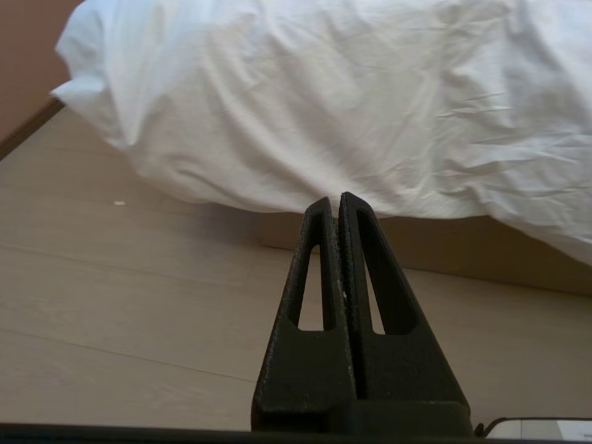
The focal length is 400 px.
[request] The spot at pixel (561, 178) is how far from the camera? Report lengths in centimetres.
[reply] 49.5 cm
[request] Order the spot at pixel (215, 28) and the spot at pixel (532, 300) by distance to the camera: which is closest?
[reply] the spot at pixel (215, 28)
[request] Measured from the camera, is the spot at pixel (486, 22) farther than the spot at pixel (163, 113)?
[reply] nope
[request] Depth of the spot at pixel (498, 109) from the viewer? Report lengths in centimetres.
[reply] 51.5 cm
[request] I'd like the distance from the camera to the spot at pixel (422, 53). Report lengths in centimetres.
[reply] 50.8 cm
